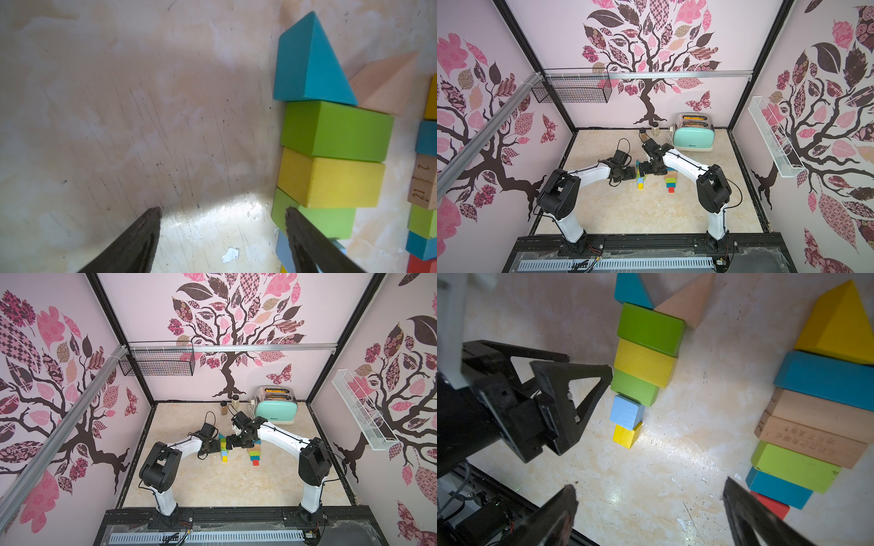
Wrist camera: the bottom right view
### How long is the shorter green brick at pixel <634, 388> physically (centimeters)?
around 5.2 centimeters

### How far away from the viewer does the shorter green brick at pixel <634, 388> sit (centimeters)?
The camera is 16.8 centimeters from the shorter green brick at pixel <634, 388>.

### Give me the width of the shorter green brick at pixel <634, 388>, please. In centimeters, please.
I'd put it at 2.3 centimeters.

